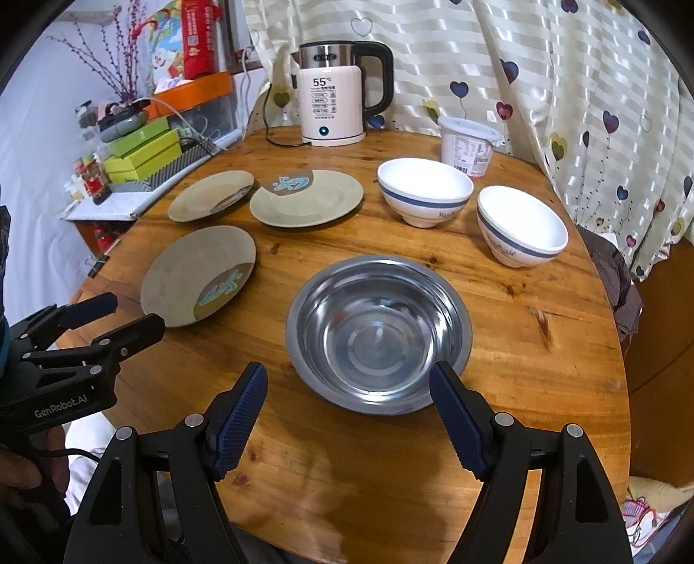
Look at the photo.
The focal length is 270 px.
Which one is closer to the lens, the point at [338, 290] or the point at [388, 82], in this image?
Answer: Should be the point at [338, 290].
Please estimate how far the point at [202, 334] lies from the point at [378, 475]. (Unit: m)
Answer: I'd say 0.192 meters.
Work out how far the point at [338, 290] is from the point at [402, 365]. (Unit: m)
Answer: Just about 0.077 meters.
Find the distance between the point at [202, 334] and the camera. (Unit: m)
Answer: Roughly 0.222 meters from the viewpoint.
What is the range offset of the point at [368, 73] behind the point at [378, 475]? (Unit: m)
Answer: That's about 0.288 meters.
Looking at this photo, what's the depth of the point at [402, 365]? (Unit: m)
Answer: Its depth is about 0.196 meters.
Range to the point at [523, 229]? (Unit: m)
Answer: It's about 0.262 meters away.
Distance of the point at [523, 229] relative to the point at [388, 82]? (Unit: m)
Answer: Around 0.402 meters, point to point.
